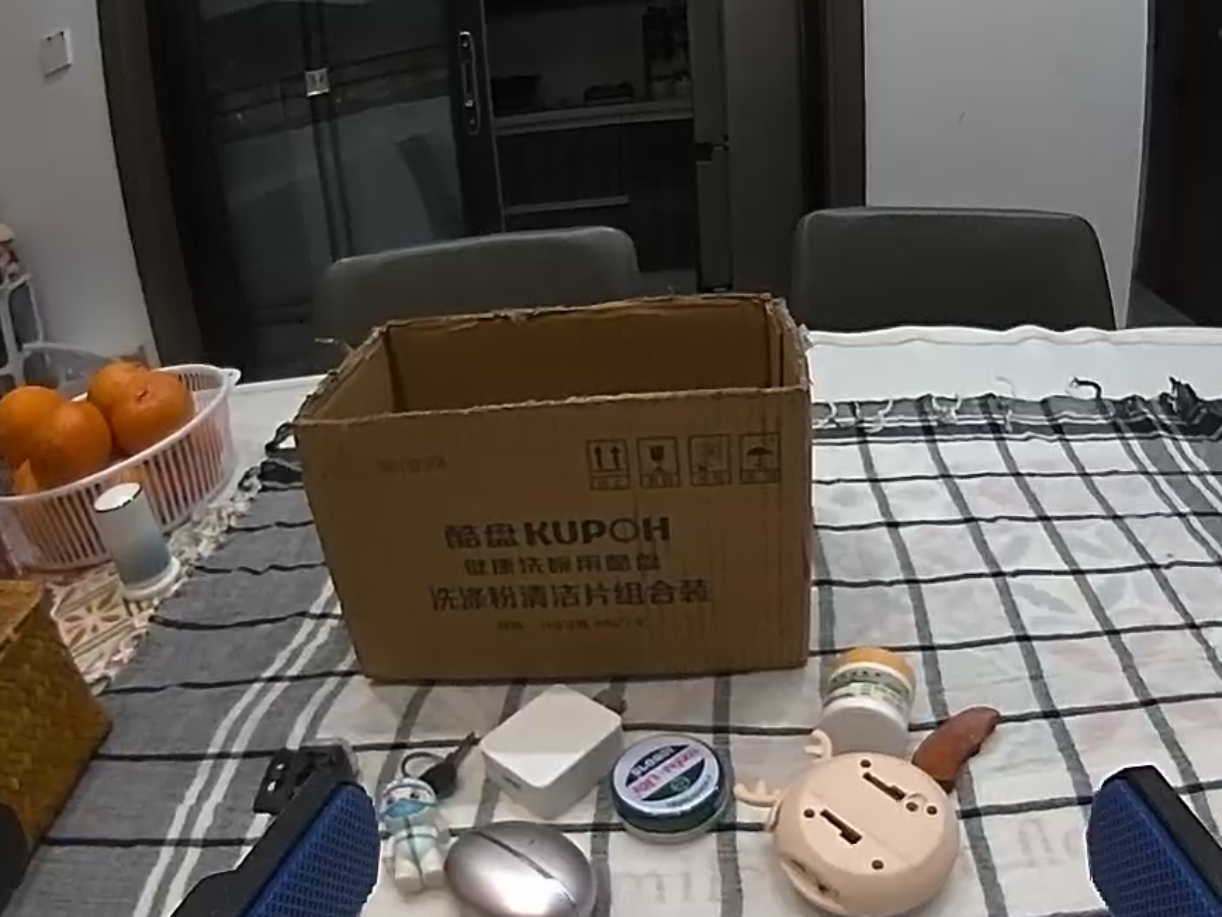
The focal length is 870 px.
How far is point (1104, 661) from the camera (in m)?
0.416
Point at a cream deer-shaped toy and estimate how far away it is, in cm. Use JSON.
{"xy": [868, 834], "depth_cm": 29.8}
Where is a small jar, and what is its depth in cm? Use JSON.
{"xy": [868, 694], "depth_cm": 35.5}
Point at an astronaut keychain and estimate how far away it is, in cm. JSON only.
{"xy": [415, 820], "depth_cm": 32.3}
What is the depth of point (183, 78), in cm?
141.2
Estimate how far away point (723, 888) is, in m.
0.318
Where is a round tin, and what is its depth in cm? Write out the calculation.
Location: (671, 788)
Edge pixels: (609, 786), (729, 786)
Size in the image = 729 - 609 = 120 px
True size ~ 4.9 cm
Distance = focal length * true size / size in the image = 870 * 4.9 / 120 = 35.5 cm
